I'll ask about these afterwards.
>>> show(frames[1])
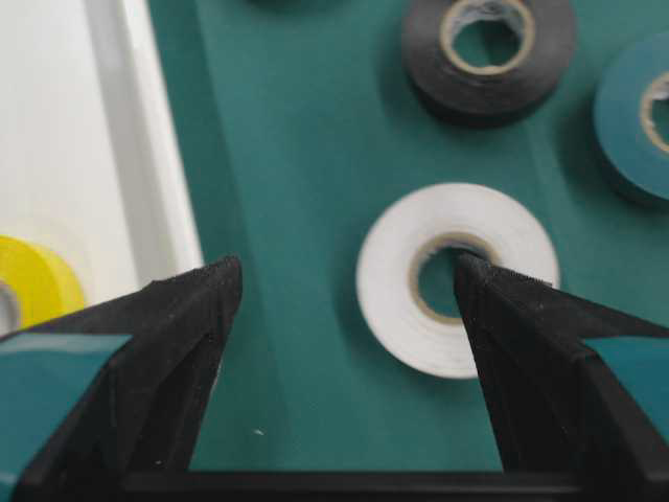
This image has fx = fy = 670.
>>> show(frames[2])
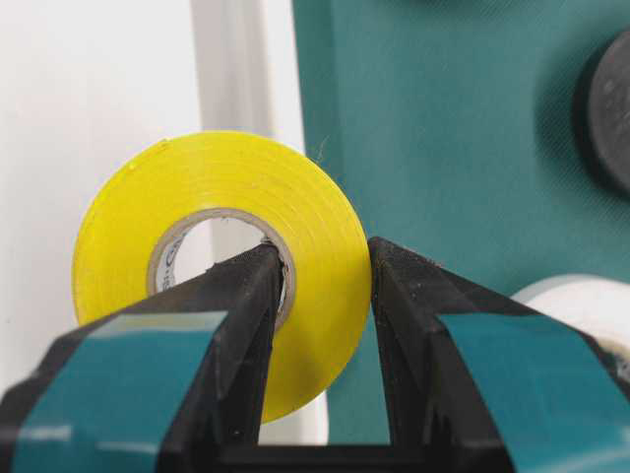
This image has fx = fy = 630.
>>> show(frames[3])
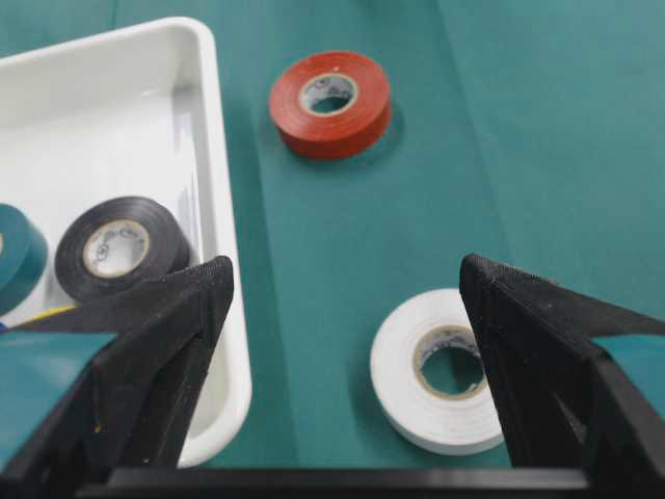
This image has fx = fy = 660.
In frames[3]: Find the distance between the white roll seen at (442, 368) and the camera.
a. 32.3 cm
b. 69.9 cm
a
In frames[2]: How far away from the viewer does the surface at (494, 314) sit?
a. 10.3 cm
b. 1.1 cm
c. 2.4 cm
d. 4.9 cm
a
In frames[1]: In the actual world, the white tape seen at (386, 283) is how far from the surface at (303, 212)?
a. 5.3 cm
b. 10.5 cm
a
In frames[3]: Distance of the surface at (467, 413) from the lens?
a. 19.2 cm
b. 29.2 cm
b
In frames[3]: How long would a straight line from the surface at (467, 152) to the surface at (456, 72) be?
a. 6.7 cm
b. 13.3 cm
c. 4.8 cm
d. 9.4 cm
a
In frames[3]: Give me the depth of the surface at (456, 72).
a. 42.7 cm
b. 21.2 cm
a
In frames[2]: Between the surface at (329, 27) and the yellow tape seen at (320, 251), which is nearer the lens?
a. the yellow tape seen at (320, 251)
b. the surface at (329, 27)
a
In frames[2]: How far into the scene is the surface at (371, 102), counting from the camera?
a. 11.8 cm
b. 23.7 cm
b
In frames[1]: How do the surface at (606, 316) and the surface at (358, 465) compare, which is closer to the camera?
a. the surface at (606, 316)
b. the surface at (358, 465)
a
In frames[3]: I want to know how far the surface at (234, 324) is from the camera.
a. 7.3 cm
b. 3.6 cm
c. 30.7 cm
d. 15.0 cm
c
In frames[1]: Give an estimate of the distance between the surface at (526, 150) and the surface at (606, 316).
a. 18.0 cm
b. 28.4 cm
a
